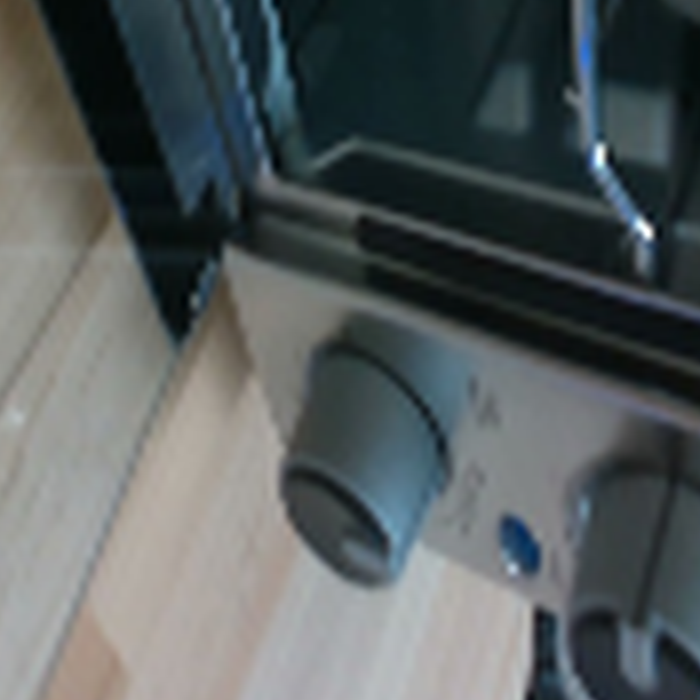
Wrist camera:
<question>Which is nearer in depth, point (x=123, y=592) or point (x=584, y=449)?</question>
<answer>point (x=584, y=449)</answer>
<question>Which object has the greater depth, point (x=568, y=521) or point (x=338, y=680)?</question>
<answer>point (x=338, y=680)</answer>
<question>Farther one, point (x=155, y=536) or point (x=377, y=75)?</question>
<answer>point (x=155, y=536)</answer>
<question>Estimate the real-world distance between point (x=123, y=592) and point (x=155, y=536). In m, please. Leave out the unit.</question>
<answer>0.013</answer>
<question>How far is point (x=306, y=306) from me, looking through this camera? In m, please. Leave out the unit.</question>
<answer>0.205</answer>
